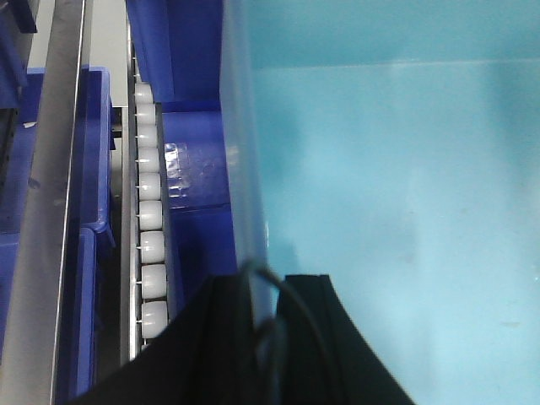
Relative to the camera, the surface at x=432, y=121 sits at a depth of 23 centimetres.
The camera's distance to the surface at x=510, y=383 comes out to 20 centimetres.
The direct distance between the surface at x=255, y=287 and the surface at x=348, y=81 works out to 16 centimetres.
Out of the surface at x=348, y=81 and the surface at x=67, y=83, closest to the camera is the surface at x=348, y=81.
